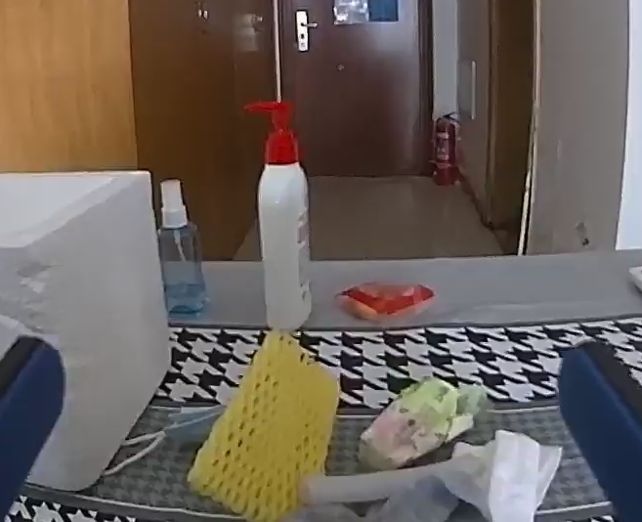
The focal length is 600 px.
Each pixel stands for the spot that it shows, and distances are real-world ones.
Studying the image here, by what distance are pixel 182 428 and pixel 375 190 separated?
3.39m

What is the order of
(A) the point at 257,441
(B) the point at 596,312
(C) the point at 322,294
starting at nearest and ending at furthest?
(A) the point at 257,441 → (B) the point at 596,312 → (C) the point at 322,294

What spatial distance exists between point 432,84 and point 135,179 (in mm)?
3622

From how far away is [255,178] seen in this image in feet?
10.34

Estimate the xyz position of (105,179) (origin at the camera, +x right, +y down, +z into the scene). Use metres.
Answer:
(-0.155, -0.055, 0.407)

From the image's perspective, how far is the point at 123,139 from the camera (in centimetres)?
150.3

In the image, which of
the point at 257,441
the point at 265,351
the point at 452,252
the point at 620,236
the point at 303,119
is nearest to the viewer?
the point at 257,441

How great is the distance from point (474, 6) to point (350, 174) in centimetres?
143.3

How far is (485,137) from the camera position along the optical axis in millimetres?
2960

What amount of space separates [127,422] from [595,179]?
4.867ft

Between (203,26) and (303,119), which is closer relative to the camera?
(203,26)

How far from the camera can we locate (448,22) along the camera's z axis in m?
3.59

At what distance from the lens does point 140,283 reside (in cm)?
40.0

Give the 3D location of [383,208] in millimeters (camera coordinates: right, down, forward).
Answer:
(351, -290, 3345)

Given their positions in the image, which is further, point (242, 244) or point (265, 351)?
point (242, 244)

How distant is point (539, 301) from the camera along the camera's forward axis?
1.819 ft

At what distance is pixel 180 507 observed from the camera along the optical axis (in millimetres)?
321

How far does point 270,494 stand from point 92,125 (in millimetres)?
1415

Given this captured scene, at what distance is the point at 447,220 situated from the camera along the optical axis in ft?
10.22

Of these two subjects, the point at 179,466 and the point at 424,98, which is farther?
the point at 424,98

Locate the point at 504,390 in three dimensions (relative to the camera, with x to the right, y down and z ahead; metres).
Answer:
(0.134, 0.098, 0.423)

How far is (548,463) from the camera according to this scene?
0.33 meters

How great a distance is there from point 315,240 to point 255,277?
2246 millimetres
